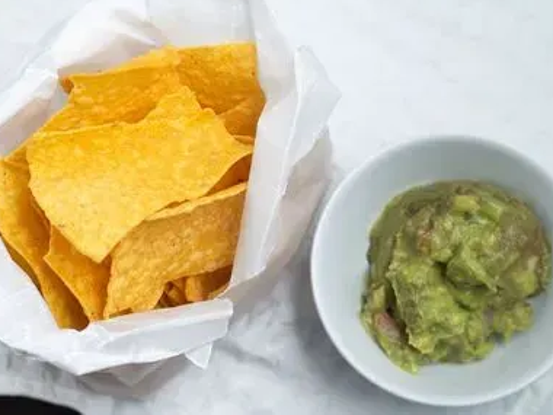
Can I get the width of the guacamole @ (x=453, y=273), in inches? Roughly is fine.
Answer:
3in
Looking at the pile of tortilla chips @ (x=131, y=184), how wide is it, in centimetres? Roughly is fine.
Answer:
12cm
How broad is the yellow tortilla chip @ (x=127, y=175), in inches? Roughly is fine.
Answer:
3in
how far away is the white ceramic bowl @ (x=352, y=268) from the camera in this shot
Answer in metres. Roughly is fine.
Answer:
0.63m
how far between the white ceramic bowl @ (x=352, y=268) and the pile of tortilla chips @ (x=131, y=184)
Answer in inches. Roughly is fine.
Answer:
4in
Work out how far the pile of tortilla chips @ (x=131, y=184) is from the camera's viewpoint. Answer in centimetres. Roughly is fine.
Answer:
59cm
